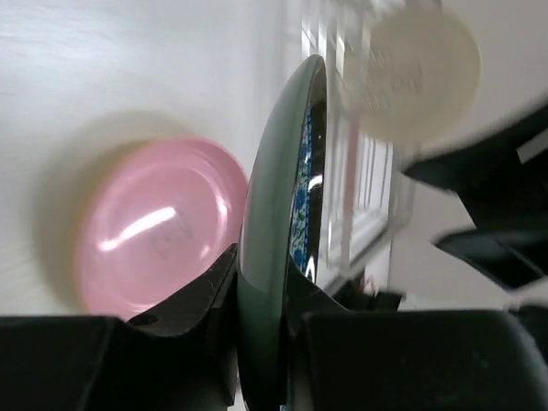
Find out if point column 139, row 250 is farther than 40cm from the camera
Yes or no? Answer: No.
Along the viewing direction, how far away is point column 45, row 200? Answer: 25.8cm.
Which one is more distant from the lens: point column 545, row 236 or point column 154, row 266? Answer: Point column 154, row 266.
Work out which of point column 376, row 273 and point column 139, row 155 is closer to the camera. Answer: Point column 139, row 155.
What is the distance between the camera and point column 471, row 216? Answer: 28.9cm.
